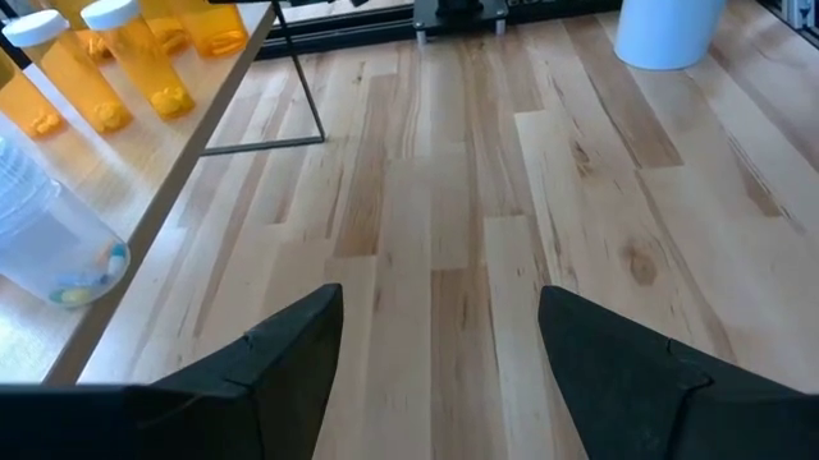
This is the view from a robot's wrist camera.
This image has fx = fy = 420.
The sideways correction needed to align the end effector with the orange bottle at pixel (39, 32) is 20cm left.
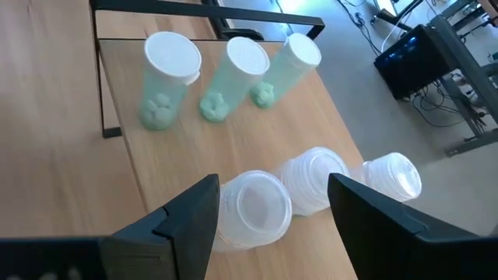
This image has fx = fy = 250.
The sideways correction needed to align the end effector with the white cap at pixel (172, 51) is 5cm left.
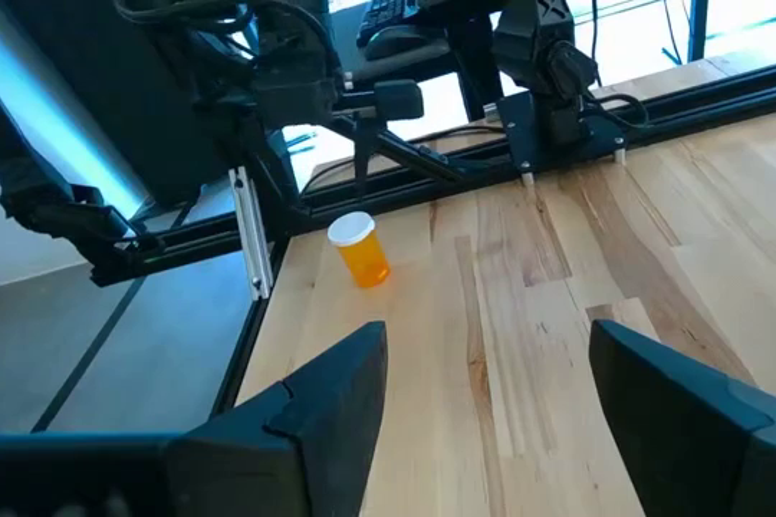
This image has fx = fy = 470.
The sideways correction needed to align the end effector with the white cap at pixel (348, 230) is 11cm left.
